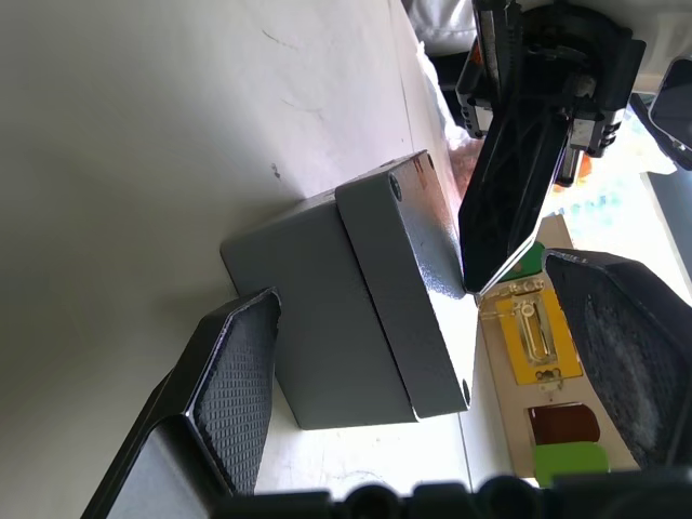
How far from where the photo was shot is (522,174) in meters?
0.140

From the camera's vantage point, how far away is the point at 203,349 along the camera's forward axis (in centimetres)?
7.0

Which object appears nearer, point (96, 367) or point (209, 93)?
point (96, 367)

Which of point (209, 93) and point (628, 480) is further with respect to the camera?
point (209, 93)

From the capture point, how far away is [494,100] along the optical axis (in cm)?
14.8

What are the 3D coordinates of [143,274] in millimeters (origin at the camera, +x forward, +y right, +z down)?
(95, -46, 4)

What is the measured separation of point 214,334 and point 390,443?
14.4 centimetres

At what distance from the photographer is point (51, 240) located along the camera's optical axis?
7.9 centimetres

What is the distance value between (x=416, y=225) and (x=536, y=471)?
1.541 feet

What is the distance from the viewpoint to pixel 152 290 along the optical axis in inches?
3.80

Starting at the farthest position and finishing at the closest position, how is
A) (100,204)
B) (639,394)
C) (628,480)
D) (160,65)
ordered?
(160,65) → (100,204) → (639,394) → (628,480)

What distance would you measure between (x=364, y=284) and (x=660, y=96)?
13.2 cm

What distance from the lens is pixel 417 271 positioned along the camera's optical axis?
0.101 meters

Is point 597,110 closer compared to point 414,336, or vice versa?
point 414,336

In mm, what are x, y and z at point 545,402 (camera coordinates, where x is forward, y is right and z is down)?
(471, 222, 162)

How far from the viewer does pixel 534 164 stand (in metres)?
0.140

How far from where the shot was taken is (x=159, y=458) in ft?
0.190

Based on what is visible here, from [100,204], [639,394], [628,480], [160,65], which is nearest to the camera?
[628,480]

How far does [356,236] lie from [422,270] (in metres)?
0.018

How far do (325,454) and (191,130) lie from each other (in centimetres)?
11.1

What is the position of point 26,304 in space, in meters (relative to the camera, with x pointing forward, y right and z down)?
(0.073, -0.056, 0.008)

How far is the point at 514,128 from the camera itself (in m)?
0.143

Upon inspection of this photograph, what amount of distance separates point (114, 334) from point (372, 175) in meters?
0.066
